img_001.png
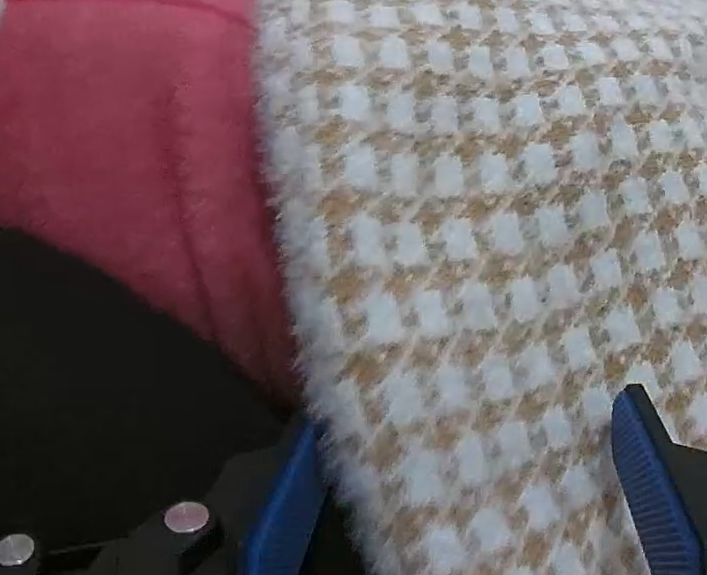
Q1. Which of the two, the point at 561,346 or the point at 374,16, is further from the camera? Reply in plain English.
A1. Seen from the camera, of the point at 561,346 and the point at 374,16 the further one is the point at 374,16.

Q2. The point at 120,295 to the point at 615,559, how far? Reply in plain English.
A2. The real-world distance between the point at 120,295 and the point at 615,559 is approximately 12 centimetres.

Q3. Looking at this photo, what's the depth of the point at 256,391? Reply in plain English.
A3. The camera is separated from the point at 256,391 by 15 centimetres.

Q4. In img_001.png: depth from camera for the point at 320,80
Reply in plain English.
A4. The distance from the camera to the point at 320,80 is 13 centimetres.

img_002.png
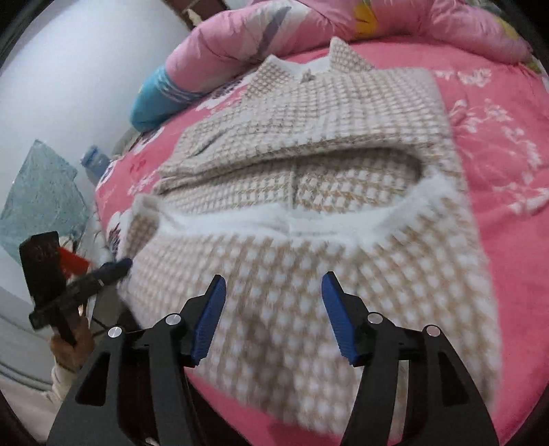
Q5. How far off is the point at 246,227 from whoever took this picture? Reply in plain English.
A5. The range from the camera to the point at 246,227 is 19 centimetres.

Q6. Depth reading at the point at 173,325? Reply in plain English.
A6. The point at 173,325 has a depth from the camera of 7 centimetres.

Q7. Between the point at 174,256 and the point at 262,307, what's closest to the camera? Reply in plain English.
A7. Measured from the camera, the closer of the point at 174,256 and the point at 262,307 is the point at 262,307.

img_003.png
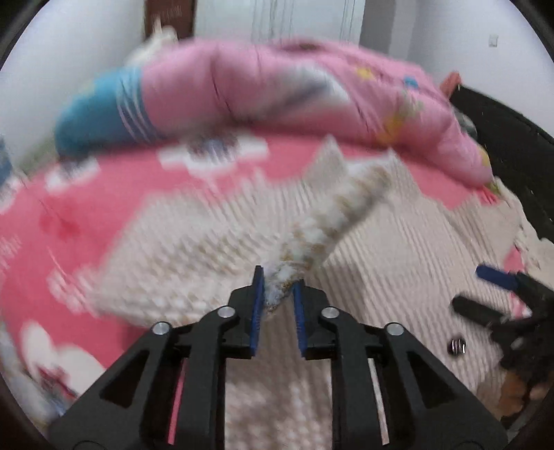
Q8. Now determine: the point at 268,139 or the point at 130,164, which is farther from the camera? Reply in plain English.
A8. From the camera's viewpoint, the farther of the point at 268,139 and the point at 130,164 is the point at 268,139.

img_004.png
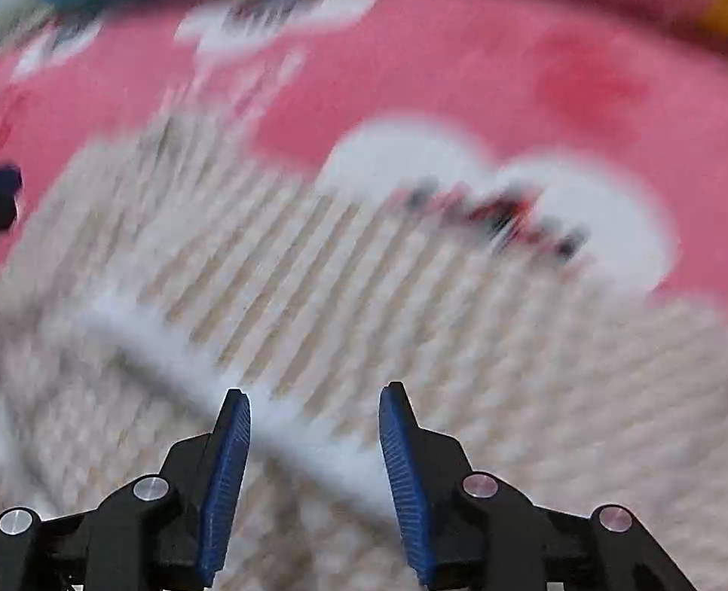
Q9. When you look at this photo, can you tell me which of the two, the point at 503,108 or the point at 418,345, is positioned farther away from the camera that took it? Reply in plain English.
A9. Comparing how far the point at 503,108 and the point at 418,345 are from the camera, the farther is the point at 503,108.

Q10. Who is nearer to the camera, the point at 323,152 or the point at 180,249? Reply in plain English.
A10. Between the point at 180,249 and the point at 323,152, the nearer to the camera turns out to be the point at 180,249.

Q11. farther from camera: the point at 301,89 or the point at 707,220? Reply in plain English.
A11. Checking the point at 301,89 against the point at 707,220, the farther from the camera turns out to be the point at 301,89.

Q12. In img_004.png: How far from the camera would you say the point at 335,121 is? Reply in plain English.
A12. Measured from the camera, the point at 335,121 is 29 centimetres away.

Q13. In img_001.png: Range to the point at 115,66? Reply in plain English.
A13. The point at 115,66 is at a depth of 14 centimetres.

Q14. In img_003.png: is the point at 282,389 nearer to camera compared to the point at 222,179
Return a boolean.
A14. true

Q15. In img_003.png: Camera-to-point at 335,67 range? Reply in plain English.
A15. From where the picture was taken, the point at 335,67 is about 51 centimetres away.

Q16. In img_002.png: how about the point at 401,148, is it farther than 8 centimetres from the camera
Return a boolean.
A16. true

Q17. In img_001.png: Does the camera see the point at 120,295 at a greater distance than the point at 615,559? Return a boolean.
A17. true

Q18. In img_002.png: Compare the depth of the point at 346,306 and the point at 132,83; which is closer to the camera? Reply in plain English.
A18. The nearer to the camera, of the point at 346,306 and the point at 132,83, is the point at 346,306.

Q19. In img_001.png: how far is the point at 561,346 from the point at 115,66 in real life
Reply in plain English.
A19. As the crow flies, the point at 115,66 to the point at 561,346 is 12 centimetres.

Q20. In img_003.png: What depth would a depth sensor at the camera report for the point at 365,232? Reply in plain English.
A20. The picture puts the point at 365,232 at a depth of 25 centimetres.

